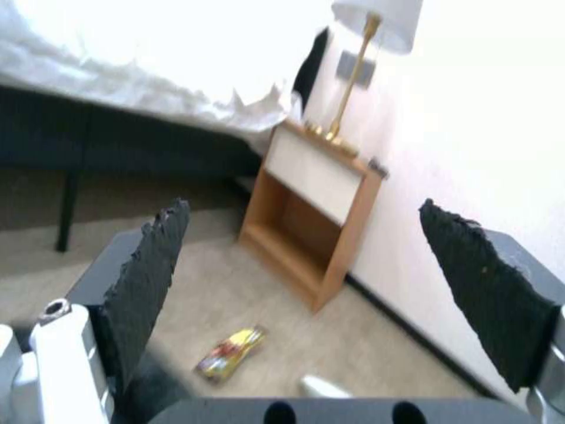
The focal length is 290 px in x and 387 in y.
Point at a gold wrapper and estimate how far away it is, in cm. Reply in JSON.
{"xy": [220, 363], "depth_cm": 66.7}
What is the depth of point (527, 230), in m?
1.041
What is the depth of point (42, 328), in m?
0.064
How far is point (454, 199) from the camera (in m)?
1.151
